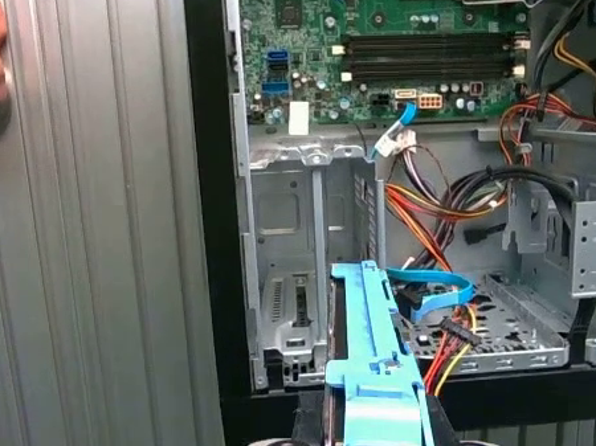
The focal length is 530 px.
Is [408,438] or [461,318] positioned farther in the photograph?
[461,318]

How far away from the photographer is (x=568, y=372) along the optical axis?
0.31 metres

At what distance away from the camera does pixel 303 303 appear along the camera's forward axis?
397 millimetres

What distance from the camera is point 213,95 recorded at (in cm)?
27.3

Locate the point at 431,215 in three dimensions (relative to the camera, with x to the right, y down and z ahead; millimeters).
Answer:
(100, -6, 387)

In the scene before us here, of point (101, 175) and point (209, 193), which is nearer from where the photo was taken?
point (209, 193)

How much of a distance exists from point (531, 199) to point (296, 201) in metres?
0.20

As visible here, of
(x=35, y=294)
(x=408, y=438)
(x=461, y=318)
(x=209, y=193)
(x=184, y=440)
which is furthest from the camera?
(x=184, y=440)

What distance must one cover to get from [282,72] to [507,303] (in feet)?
0.84

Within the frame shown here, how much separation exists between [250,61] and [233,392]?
252 millimetres

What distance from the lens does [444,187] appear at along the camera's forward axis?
454 mm

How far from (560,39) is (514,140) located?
87 mm

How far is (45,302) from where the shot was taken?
0.48 m

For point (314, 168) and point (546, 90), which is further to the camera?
point (546, 90)

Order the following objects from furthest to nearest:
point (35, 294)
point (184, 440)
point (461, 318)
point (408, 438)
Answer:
point (184, 440) > point (35, 294) > point (461, 318) > point (408, 438)

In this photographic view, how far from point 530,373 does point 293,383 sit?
0.472ft

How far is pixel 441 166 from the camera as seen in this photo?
0.45 metres

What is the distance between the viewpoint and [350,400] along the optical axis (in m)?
0.12

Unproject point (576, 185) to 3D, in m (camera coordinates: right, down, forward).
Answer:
(0.197, -0.026, 0.355)

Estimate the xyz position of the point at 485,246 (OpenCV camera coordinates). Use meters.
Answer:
(0.171, 0.022, 0.469)

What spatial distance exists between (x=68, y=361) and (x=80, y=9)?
0.31m

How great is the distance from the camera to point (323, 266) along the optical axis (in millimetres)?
315

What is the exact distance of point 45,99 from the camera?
44.3 centimetres
